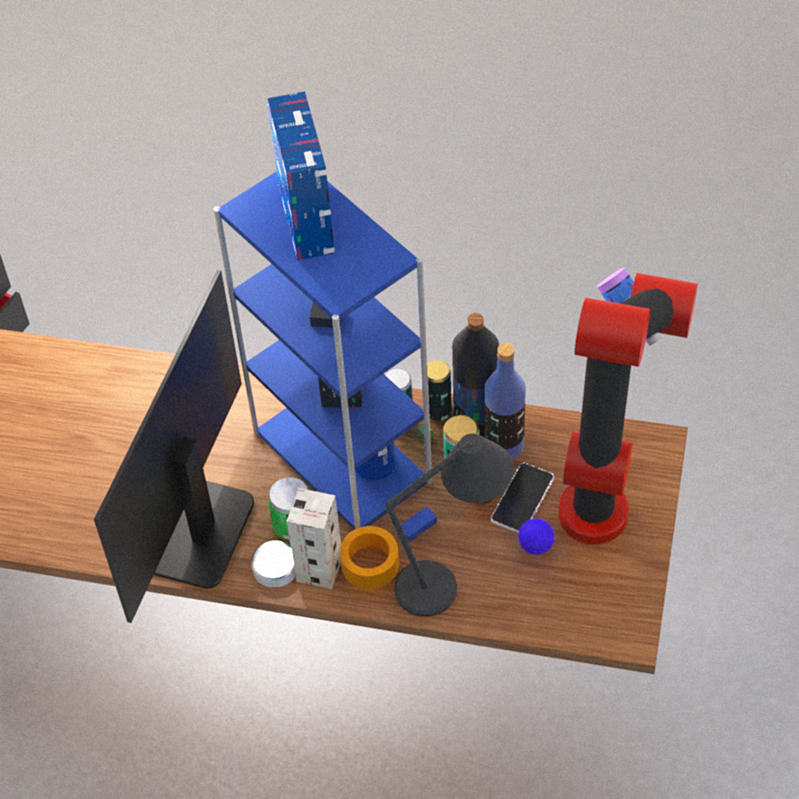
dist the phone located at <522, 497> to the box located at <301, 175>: 91 centimetres
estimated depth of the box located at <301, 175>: 275 centimetres
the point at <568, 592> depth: 326 centimetres
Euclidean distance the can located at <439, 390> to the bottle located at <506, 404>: 17 centimetres
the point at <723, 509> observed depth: 423 centimetres
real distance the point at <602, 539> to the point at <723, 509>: 101 centimetres
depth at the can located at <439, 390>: 342 centimetres
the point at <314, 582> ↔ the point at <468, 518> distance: 32 centimetres
